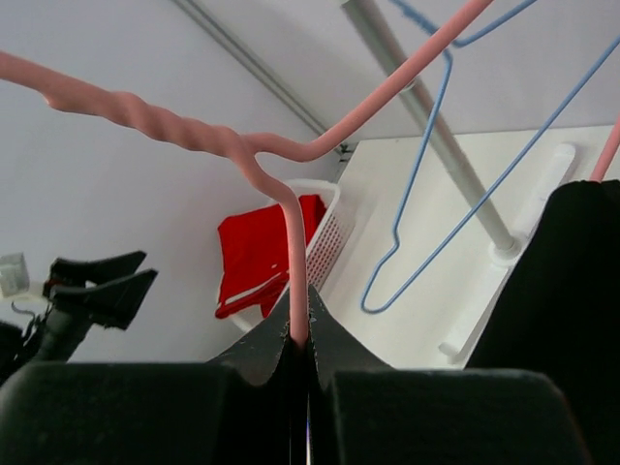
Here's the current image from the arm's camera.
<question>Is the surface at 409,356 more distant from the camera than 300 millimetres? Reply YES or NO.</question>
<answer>YES</answer>
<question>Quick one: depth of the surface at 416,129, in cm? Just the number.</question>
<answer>81.5</answer>
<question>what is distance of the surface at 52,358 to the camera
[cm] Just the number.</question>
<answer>49.2</answer>
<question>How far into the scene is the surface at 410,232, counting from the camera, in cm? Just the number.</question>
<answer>72.1</answer>
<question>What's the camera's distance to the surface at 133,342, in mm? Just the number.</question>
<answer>850</answer>
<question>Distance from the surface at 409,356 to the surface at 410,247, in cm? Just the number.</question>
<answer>20.1</answer>
